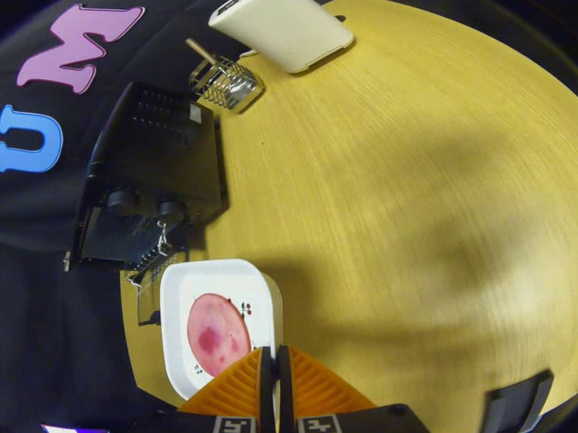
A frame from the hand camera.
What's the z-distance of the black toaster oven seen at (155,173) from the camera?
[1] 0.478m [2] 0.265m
[2]

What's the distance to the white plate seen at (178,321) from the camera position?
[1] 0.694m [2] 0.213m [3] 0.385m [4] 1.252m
[2]

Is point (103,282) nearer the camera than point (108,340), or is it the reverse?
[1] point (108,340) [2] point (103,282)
[1]

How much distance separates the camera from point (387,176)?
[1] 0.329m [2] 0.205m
[2]

